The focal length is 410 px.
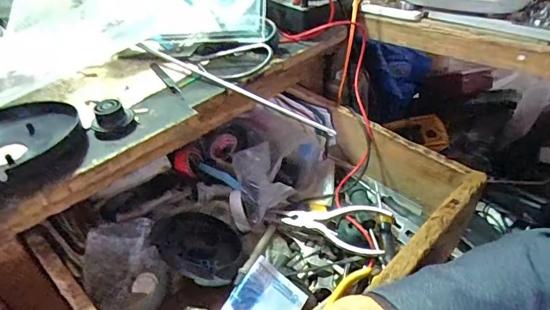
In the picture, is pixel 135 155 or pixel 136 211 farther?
pixel 136 211

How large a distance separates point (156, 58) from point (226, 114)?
0.108 m

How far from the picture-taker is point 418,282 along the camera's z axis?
298 mm

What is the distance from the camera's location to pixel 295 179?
56.5 centimetres

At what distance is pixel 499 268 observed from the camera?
308mm

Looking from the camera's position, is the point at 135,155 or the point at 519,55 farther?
the point at 519,55

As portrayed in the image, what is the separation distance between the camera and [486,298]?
0.285m

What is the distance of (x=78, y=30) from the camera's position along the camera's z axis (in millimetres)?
517

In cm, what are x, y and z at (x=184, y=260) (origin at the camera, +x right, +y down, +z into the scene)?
(-9.2, 10.7, 42.3)

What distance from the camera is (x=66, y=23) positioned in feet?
1.690

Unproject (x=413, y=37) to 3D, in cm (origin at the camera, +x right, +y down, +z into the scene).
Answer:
(18.3, -15.6, 54.9)

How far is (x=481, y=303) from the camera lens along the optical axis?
0.926ft

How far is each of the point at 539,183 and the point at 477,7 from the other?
1.254 ft

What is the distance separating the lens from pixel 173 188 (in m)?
0.501

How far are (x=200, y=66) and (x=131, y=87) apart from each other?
82mm

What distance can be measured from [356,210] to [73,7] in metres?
0.431

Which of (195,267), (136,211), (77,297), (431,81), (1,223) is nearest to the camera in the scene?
(1,223)

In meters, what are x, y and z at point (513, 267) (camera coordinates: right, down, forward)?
(0.177, 0.084, 0.308)

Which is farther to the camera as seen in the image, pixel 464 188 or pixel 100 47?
pixel 100 47

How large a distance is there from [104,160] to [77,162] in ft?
0.072

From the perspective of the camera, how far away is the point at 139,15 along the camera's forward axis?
0.507 meters

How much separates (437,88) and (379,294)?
75.1 centimetres

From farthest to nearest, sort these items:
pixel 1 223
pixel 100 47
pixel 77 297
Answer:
pixel 100 47 → pixel 77 297 → pixel 1 223
